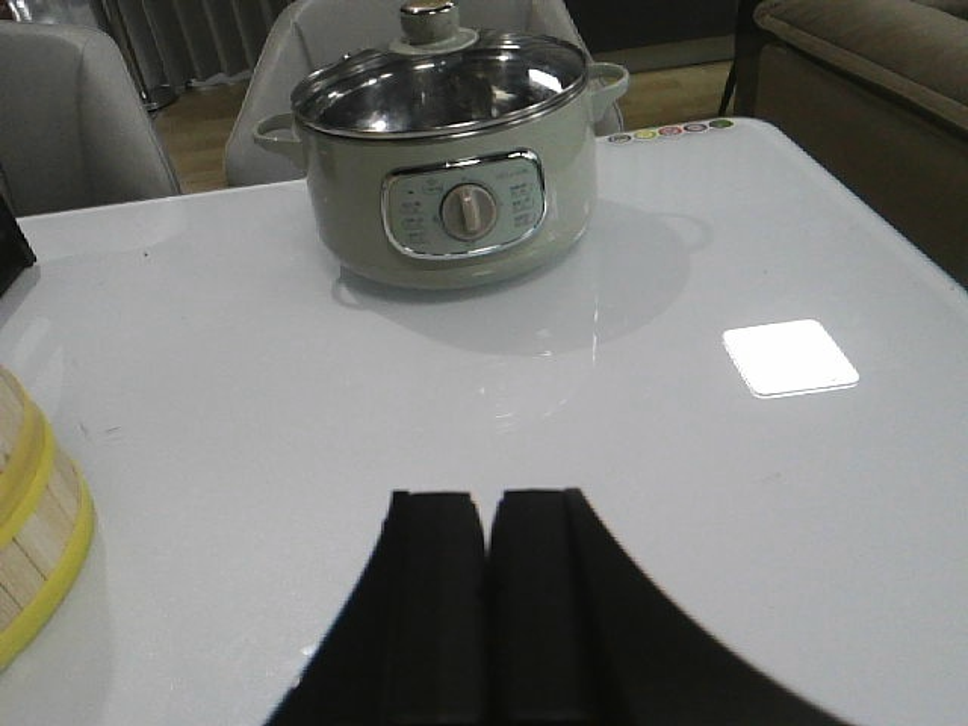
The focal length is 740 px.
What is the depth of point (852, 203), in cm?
65.2
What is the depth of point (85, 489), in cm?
45.3
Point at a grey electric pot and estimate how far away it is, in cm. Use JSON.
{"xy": [442, 144], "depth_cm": 51.0}
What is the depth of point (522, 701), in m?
0.078
